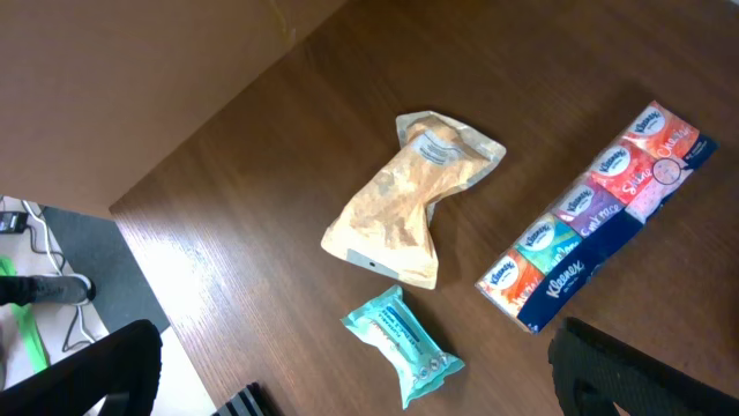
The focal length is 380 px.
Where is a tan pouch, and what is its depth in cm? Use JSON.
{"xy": [378, 237], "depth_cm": 44.7}
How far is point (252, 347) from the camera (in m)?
0.47
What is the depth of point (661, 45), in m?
0.45
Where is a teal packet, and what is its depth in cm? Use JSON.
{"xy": [381, 322], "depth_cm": 40.8}
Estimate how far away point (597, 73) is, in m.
0.46
